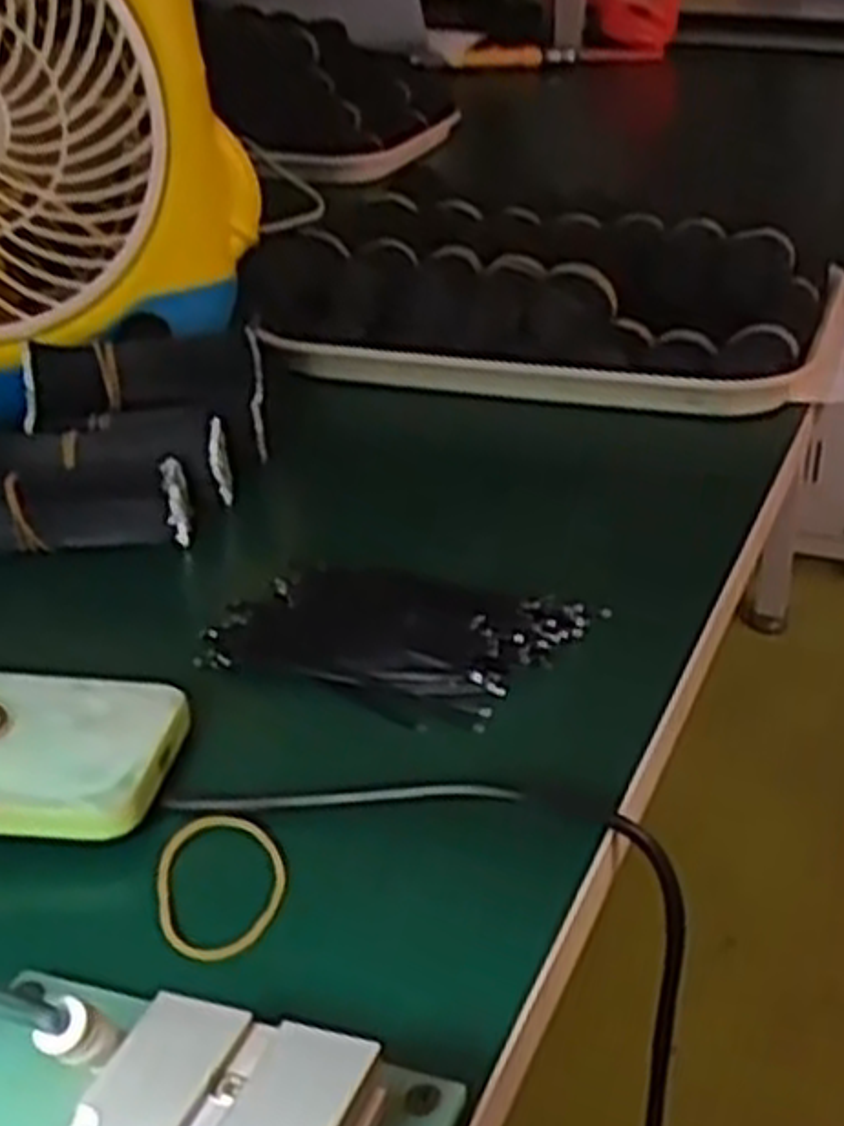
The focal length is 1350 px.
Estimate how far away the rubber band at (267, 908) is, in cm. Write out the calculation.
Endpoints: (217, 813), (217, 965)
Actual span ≈ 4.3 cm
Span in pixels = 965 - 813 = 152 px
Distance from the camera = focal length * actual span / span in pixels = 1350 * 4.3 / 152 = 38.2 cm
